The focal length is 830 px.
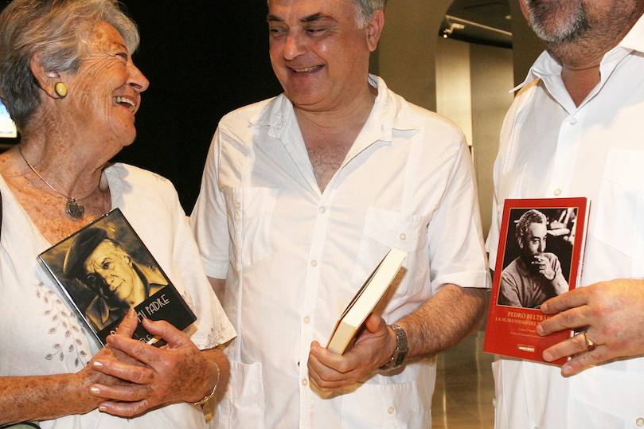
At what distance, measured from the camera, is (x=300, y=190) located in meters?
2.21

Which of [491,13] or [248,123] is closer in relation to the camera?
[248,123]

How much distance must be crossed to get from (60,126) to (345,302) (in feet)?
2.65

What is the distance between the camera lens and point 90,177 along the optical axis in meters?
1.88

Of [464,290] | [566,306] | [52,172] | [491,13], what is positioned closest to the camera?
[566,306]

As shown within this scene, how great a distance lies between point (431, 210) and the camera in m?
2.17

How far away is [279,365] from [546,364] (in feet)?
2.20

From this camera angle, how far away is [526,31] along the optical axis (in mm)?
7544

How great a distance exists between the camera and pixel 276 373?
211 centimetres

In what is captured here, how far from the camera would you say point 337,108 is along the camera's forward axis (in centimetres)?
226

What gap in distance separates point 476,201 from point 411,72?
22.2 feet

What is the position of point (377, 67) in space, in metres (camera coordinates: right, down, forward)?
(0.59, -1.55, 8.66)

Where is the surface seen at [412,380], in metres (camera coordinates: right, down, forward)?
(0.23, 0.42, 2.13)

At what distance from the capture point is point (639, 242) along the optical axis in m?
1.69

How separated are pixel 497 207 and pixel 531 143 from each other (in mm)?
214

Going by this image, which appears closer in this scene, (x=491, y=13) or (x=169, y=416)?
(x=169, y=416)

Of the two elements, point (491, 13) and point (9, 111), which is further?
point (491, 13)

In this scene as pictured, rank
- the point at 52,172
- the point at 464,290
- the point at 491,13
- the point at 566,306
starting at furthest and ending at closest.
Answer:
the point at 491,13 → the point at 464,290 → the point at 52,172 → the point at 566,306

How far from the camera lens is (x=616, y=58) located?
178 centimetres

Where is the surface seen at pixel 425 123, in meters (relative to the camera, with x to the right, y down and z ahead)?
(0.28, -0.25, 2.23)

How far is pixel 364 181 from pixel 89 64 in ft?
2.46

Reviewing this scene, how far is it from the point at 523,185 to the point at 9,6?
1248 millimetres

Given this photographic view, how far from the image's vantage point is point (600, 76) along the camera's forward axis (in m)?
1.82
